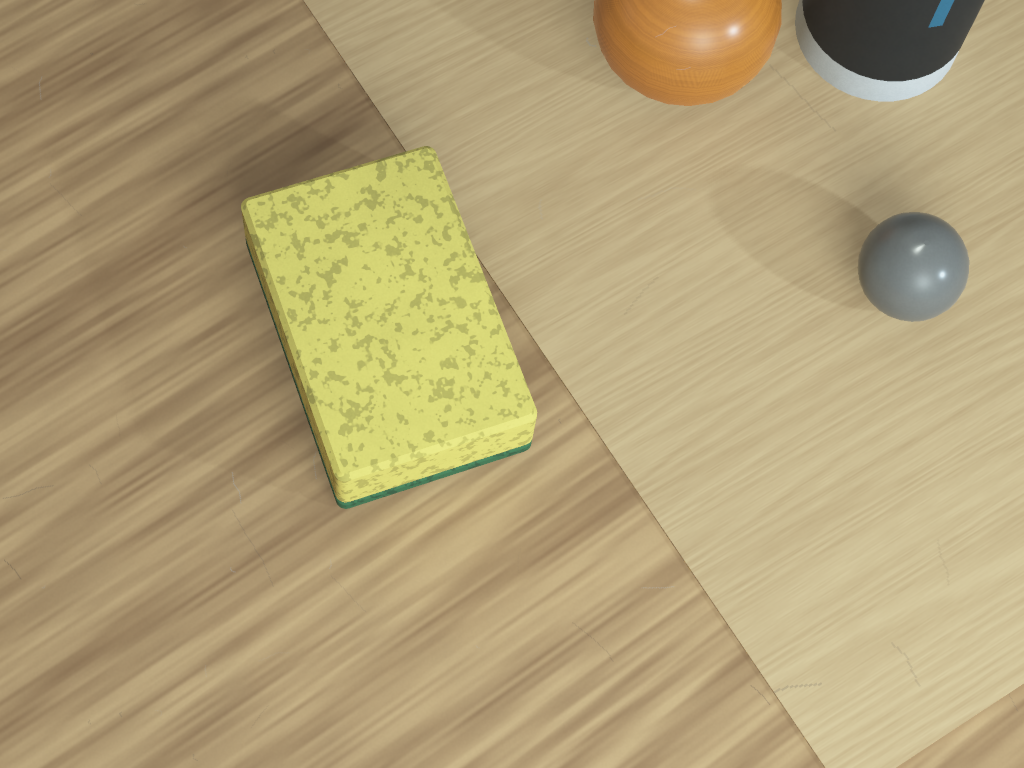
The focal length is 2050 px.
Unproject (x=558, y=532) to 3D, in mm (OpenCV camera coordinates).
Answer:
(16, 51, 699)

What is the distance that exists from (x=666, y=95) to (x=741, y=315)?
0.272 ft

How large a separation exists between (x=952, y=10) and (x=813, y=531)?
0.187 meters

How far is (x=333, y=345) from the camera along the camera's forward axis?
0.684 metres

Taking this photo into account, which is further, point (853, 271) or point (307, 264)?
point (853, 271)

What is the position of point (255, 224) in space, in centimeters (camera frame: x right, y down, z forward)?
(-8.8, -5.4, 69.8)

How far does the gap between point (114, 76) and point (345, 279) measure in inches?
5.26

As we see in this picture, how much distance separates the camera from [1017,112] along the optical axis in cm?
76.9

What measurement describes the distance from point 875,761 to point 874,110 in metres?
0.245

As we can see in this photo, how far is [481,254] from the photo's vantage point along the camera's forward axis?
0.734 metres

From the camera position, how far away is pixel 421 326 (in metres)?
0.688

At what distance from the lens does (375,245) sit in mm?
698

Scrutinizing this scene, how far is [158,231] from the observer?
0.732m

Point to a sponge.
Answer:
(388, 326)

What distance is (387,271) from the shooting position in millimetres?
695

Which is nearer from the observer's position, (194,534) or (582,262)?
(194,534)

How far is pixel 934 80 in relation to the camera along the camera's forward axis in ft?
2.510
